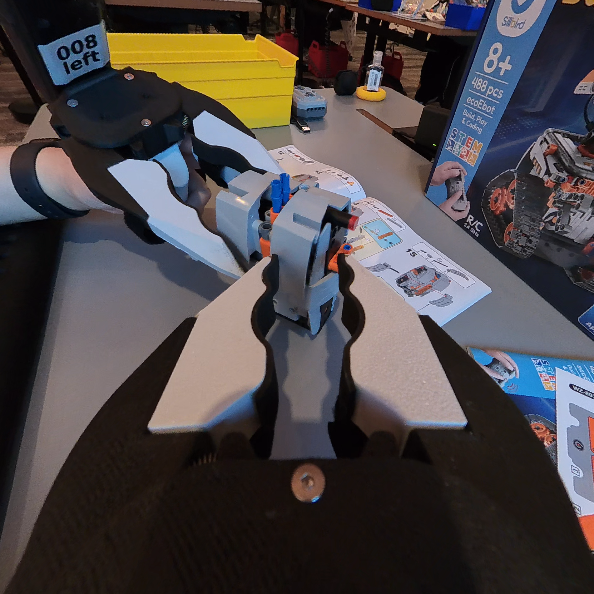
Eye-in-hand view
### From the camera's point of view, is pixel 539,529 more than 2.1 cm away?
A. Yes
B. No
A

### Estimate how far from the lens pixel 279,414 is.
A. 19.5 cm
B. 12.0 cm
A

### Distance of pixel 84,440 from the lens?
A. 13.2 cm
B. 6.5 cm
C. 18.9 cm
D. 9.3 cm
B

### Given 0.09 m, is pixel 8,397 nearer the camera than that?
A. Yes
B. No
B

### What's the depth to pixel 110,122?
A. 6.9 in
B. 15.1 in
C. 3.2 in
A

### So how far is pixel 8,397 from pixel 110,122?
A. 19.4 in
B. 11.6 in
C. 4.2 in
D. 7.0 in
D

